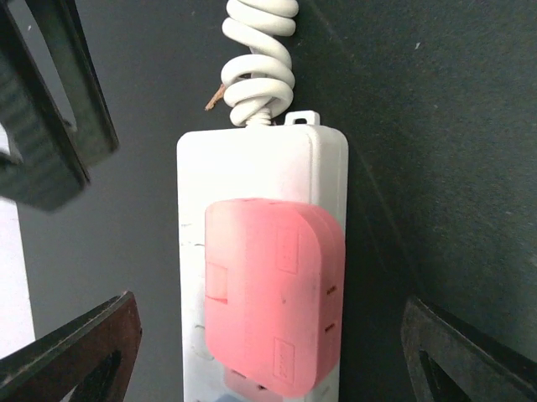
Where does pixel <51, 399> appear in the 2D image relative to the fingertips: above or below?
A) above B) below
B)
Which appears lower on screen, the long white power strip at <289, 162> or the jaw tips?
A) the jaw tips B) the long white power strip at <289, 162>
A)
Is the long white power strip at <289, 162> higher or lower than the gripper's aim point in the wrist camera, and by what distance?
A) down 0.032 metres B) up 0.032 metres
B)
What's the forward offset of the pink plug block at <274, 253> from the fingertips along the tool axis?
0.017 metres
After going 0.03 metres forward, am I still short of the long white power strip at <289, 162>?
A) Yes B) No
A)
